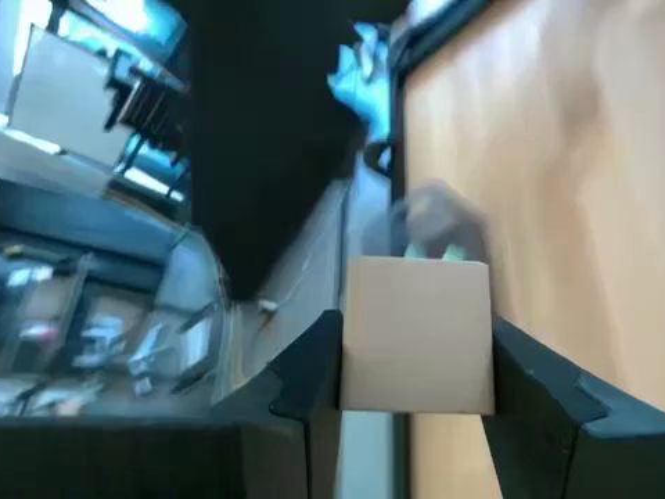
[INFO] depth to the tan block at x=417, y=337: 9 centimeters.
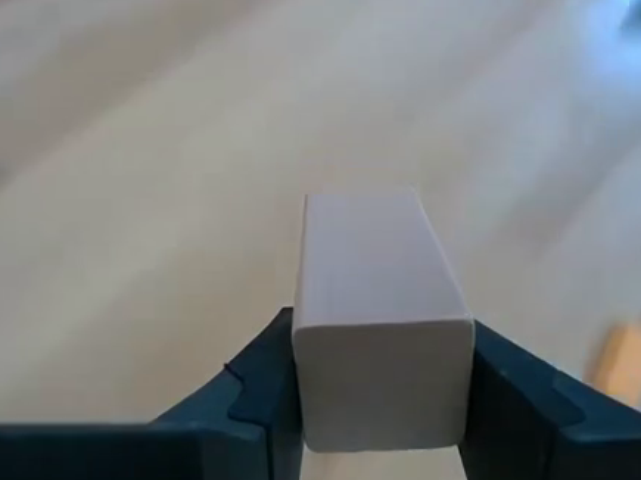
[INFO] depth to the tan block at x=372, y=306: 8 centimeters.
